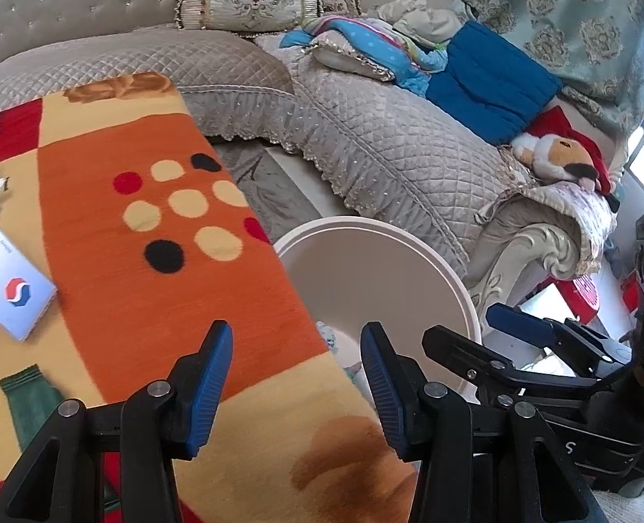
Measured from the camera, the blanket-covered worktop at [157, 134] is 29 cm away.
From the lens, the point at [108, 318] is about 17 cm away.
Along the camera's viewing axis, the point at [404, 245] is 40 cm out.
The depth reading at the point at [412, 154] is 73 cm.
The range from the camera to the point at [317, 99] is 97 cm.
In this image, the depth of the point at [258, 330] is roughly 19 cm.
